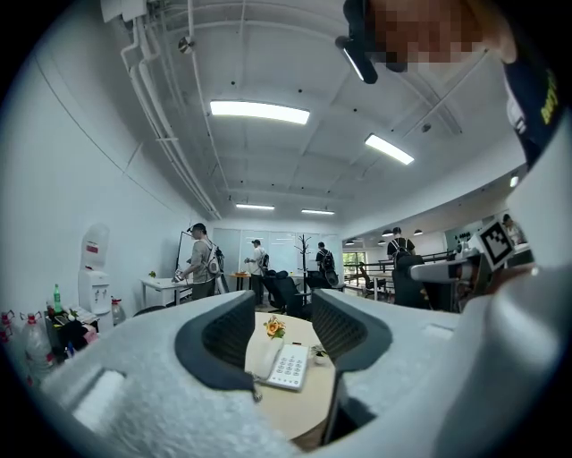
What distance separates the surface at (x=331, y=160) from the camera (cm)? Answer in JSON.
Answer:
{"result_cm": 339.3}
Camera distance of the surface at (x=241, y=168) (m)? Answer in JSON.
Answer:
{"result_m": 3.673}
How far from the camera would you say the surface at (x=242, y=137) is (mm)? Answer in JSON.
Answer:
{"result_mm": 2633}
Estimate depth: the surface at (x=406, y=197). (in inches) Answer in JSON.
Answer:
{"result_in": 122.7}
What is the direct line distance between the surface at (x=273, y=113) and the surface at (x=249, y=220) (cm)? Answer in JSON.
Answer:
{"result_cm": 423.5}
